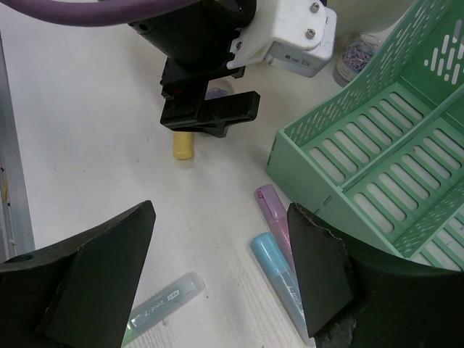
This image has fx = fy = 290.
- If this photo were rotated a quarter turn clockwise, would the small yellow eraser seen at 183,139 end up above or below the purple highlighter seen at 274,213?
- Above.
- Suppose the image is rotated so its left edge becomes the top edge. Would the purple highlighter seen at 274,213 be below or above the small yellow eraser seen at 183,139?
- Below.
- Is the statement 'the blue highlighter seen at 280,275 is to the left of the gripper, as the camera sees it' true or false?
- False.
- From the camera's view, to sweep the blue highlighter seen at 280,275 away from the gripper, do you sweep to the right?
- Yes.
